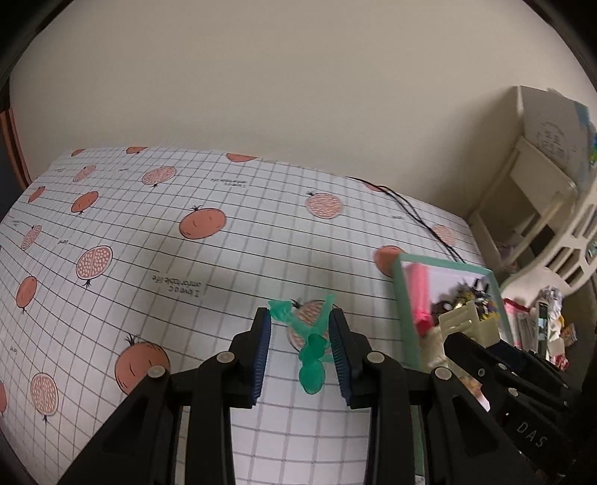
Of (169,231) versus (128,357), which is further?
(169,231)

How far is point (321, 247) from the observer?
318 mm

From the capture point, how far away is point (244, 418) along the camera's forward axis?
6.76 inches

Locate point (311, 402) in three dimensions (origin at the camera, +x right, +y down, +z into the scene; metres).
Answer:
(0.015, 0.145, 0.192)

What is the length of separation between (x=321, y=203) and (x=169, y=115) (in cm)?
44.2

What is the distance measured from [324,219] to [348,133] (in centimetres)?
23.4

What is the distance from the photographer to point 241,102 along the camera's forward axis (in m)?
0.41

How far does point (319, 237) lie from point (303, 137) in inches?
10.60

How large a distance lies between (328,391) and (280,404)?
0.05 meters

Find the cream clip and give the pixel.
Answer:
(468, 322)

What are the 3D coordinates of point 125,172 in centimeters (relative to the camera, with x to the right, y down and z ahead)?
(-36.2, -17.6, 36.2)

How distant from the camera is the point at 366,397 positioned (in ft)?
0.22

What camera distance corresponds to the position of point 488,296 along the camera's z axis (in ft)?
0.87

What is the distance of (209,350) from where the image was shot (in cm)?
20.8

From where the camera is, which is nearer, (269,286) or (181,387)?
(181,387)

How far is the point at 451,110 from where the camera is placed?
0.33 meters

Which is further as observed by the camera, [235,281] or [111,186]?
[111,186]

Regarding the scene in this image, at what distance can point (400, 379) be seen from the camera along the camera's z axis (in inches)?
2.56
